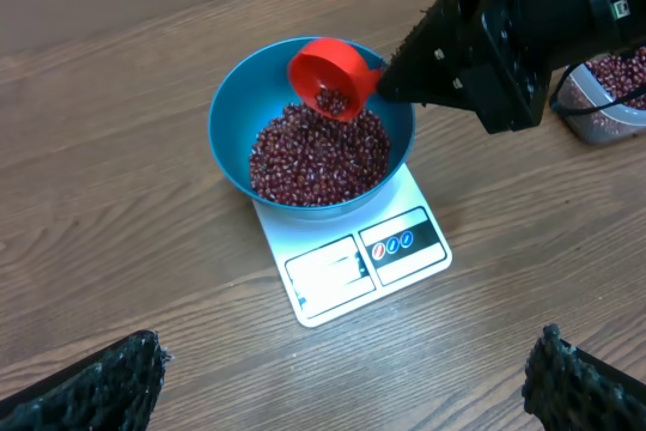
How far vertically does the scoop @ (328, 66) sit from the gripper's forward line, in the gripper's own frame (centimetres)?
Answer: Just 4.7 cm up.
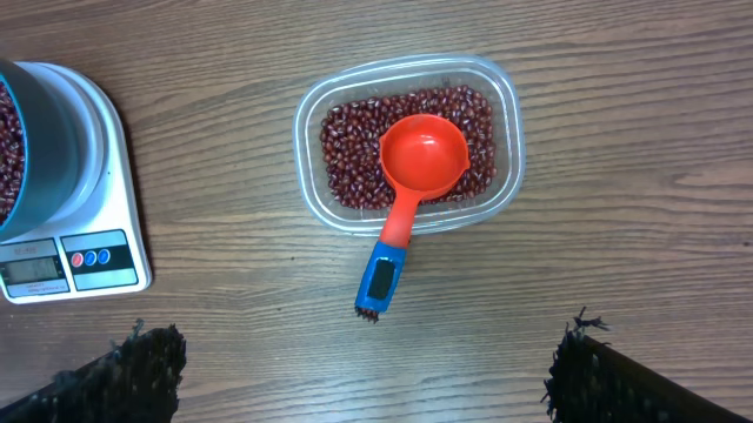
How far vertically does the bowl @ (398, 75) sit from the gripper's forward line, in the gripper's own frame (centimetres)?
Answer: Just 4.6 cm up.
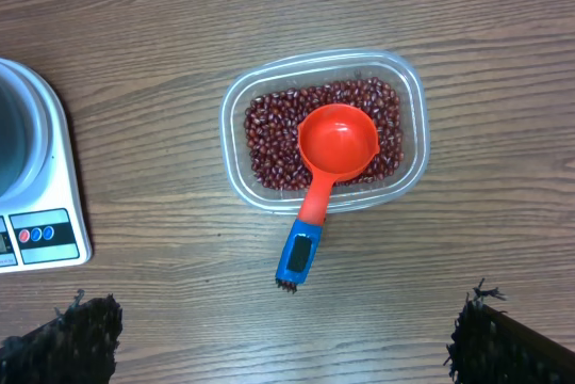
How far vertically does the bowl @ (310, 69) sit from the gripper's forward line, in the gripper's own frame (centimetres)?
Answer: Just 4.5 cm up.
